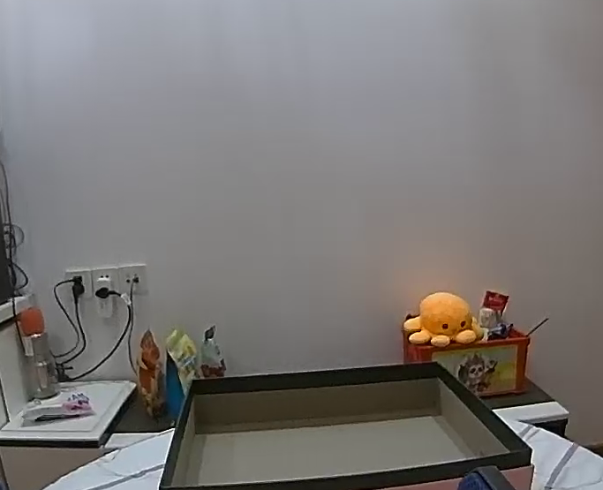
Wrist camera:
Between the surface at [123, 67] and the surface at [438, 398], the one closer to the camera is the surface at [438, 398].
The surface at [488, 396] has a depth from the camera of 4.6 ft.
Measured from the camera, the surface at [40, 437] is 3.8 ft away.
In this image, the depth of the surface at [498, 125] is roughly 5.1 ft.
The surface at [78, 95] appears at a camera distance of 4.8 ft.
